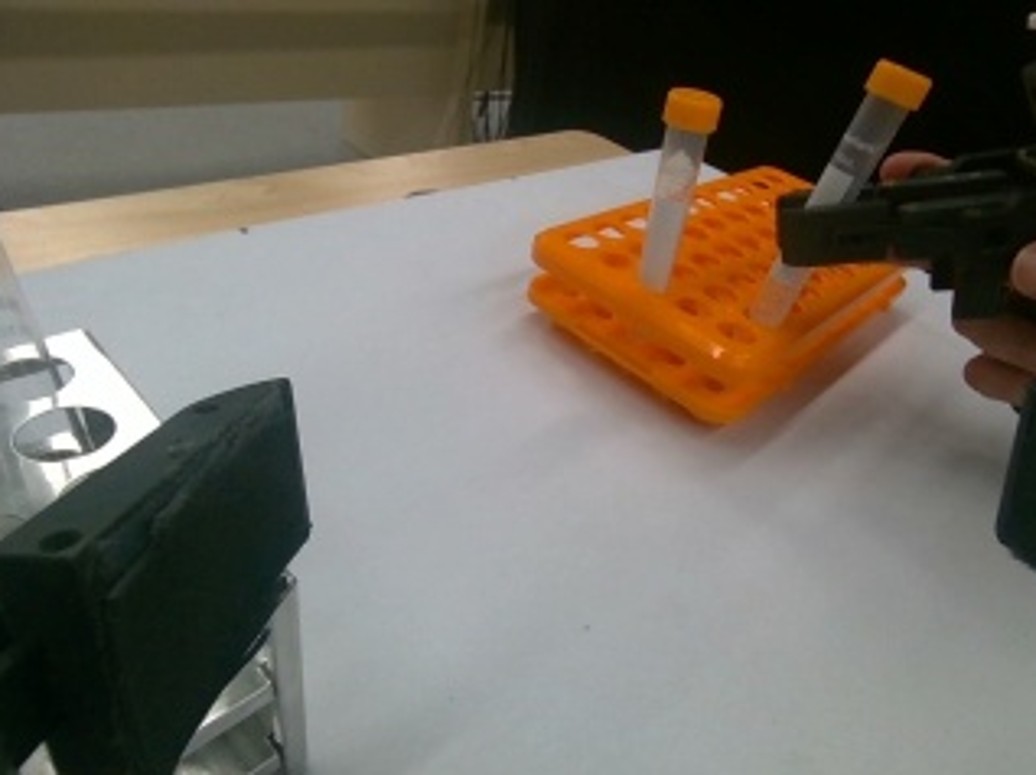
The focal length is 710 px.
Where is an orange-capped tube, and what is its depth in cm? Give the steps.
Position in the image: (695, 105)
Endpoints: (642, 276), (698, 89)
Size in pixels = sqrt((698 - 642)**2 + (276 - 89)**2) = 195 px
Actual size ~ 7.8 cm
Depth = focal length * actual size / size in pixels = 710 * 7.8 / 195 = 28.4 cm
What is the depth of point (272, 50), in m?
1.483
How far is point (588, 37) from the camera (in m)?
1.404
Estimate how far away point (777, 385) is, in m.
0.333
